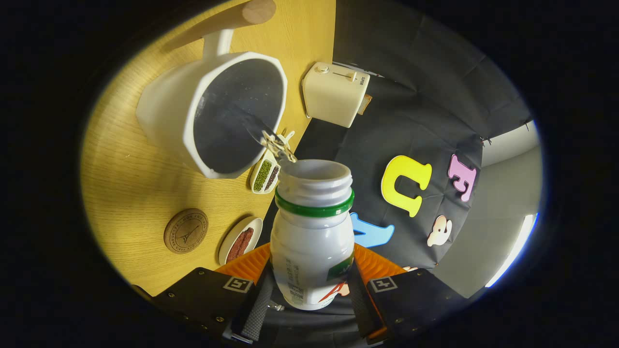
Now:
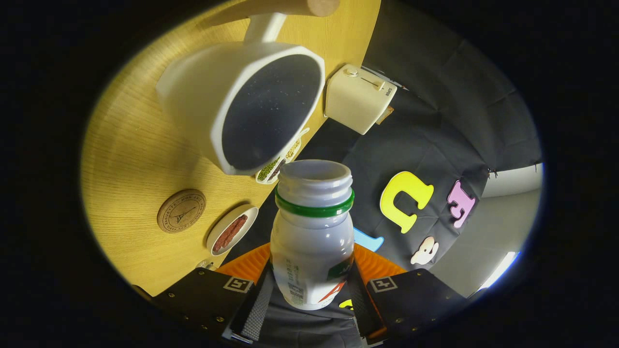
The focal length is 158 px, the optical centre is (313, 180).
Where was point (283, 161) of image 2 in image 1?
[276, 168]
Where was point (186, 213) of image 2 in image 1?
[191, 232]
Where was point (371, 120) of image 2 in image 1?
[352, 112]
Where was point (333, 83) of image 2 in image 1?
[307, 83]
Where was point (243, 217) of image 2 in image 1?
[250, 230]
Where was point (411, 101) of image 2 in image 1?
[389, 87]
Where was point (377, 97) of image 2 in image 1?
[353, 88]
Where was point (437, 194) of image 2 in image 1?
[436, 172]
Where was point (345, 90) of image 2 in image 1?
[320, 87]
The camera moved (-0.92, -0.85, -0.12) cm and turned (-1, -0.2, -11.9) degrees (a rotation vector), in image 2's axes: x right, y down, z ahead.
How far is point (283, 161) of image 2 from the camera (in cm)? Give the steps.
In image 1: (276, 168)
Lens distortion: small
Corrected for the turn = (276, 168) rotated by (1, 0.2, 11.9) degrees = (280, 158)
Shift in x = 280 - 283 = -3 px, too small to triangulate
Estimated depth ~ 46.3 cm
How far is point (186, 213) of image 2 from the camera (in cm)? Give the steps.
In image 1: (191, 232)
Lens distortion: too large to triangulate
Estimated depth ~ 19.2 cm
